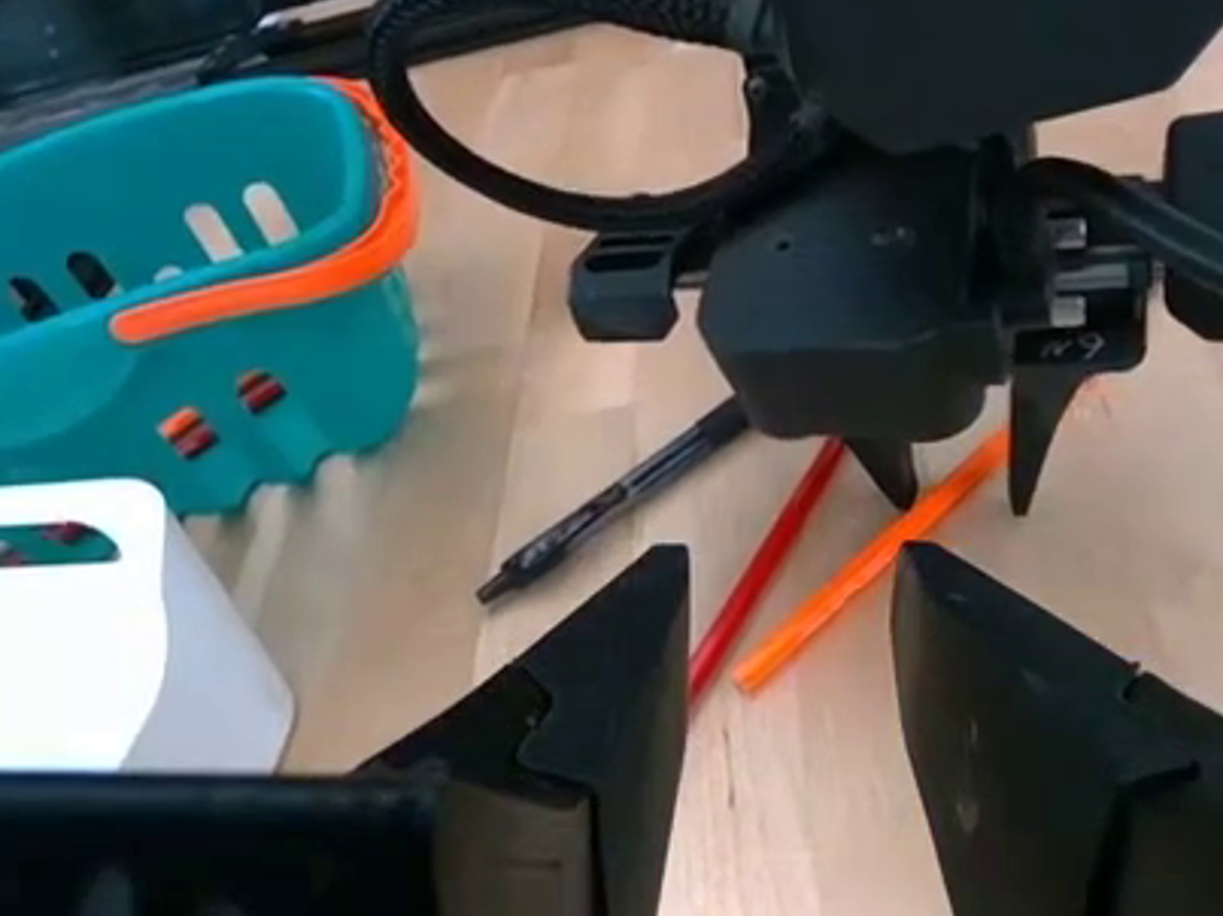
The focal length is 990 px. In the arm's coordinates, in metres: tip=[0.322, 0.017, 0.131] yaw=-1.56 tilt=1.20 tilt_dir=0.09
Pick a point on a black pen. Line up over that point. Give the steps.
Black pen: at (623, 501)
Going straight down, the gripper lands: below the image
Offset right in the image ≈ -0.068 m
Offset up in the image ≈ 0.151 m
Image right, in the arm's axes = (cos(yaw), sin(yaw)) = (cos(-1.56), sin(-1.56)) = (0.011, -1.000)
Image up, in the arm's axes = (-sin(yaw), cos(yaw)) = (1.000, 0.011)
Move = offset right × image right + offset up × image up = -0.068 × (0.011, -1.000) + 0.151 × (1.000, 0.011) = (0.150, 0.070) m
Goal = tip + move = (0.322, 0.017) + (0.150, 0.070) = (0.472, 0.087) m
Length of the move = √(0.150² + 0.070²) = 0.166 m
Lined up to begin with (within 0.02 m)? 0.166 ≥ 0.02, so no
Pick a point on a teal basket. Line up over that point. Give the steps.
Teal basket: at (16, 259)
Going straight down, the gripper lands: below the image
Offset right in the image ≈ -0.315 m
Offset up in the image ≈ 0.273 m
Image right, in the arm's axes = (cos(yaw), sin(yaw)) = (cos(-1.56), sin(-1.56)) = (0.011, -1.000)
Image up, in the arm's axes = (-sin(yaw), cos(yaw)) = (1.000, 0.011)
Move = offset right × image right + offset up × image up = -0.315 × (0.011, -1.000) + 0.273 × (1.000, 0.011) = (0.270, 0.318) m
Goal = tip + move = (0.322, 0.017) + (0.270, 0.318) = (0.592, 0.335) m
Length of the move = √(0.270² + 0.318²) = 0.417 m
Lined up to begin with (within 0.02 m)? 0.417 ≥ 0.02, so no
